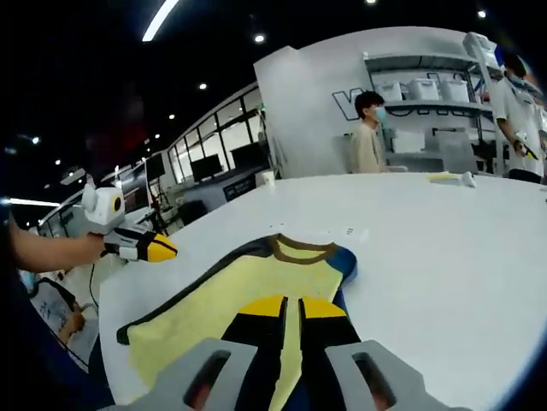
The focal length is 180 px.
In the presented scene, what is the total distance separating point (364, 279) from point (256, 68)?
10.762 ft

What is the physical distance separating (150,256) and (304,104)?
271.9 cm

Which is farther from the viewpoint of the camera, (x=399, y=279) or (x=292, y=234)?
(x=292, y=234)

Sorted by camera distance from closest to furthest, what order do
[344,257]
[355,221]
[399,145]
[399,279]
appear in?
[399,279] → [344,257] → [355,221] → [399,145]

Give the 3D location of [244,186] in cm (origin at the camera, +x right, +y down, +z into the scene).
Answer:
(-56.6, -41.3, 252.1)

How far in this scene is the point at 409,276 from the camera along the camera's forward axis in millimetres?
230

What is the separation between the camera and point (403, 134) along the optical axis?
62.07 inches

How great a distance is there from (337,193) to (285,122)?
2.26m

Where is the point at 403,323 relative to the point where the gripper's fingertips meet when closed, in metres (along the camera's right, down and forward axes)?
(0.141, 0.083, 0.037)

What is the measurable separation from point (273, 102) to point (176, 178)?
4662 mm

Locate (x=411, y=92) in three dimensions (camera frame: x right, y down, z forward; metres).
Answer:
(1.397, -1.347, 1.279)

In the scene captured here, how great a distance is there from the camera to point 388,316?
0.605 feet

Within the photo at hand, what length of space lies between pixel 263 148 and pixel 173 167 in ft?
14.85

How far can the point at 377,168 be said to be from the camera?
109.7 centimetres

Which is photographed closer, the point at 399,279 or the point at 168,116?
the point at 399,279

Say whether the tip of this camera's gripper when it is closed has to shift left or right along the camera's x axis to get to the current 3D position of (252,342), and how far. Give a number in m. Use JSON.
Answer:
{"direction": "left", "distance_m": 0.024}

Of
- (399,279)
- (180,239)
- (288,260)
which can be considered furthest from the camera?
(180,239)

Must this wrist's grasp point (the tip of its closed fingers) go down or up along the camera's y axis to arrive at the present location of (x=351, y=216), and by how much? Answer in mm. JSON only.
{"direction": "up", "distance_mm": 53}

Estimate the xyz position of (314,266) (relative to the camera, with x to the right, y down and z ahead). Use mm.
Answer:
(53, 93, 318)

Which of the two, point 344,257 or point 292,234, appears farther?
point 292,234

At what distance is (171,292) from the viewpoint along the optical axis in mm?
333

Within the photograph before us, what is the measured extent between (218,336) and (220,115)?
4.81m

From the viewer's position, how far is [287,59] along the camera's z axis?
201.4cm

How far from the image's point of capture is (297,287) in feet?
0.91

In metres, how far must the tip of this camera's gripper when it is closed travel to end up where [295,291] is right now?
0.15

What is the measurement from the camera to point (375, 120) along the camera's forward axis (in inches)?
43.02

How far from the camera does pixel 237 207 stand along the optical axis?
846mm
